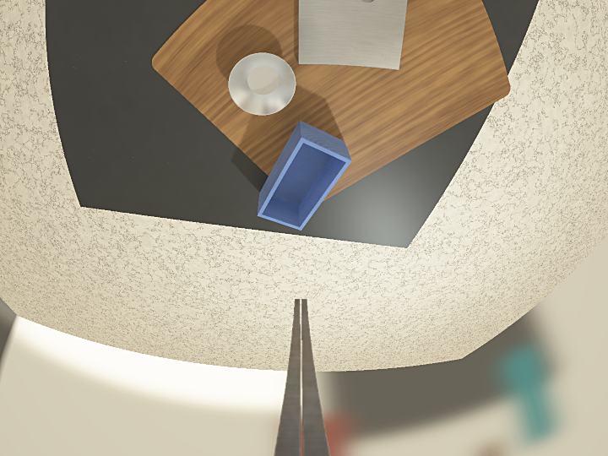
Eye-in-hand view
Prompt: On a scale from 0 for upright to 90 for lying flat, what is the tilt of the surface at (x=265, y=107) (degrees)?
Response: 41

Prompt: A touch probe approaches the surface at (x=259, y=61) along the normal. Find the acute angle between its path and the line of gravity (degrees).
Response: 48

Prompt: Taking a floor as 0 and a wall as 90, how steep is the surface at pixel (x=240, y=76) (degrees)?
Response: 48

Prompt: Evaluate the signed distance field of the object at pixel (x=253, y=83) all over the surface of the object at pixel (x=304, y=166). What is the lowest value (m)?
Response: 0.037

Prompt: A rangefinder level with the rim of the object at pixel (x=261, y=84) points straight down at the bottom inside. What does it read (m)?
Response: 0.023

